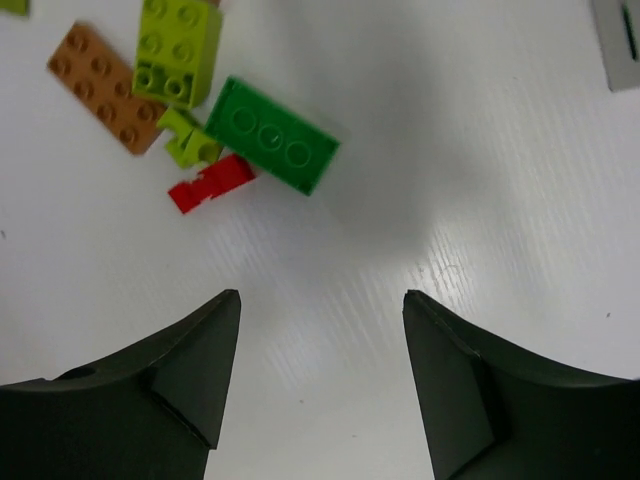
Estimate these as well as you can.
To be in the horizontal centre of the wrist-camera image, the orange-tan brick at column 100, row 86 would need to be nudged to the right.
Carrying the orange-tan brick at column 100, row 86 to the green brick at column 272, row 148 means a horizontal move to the right in the frame.
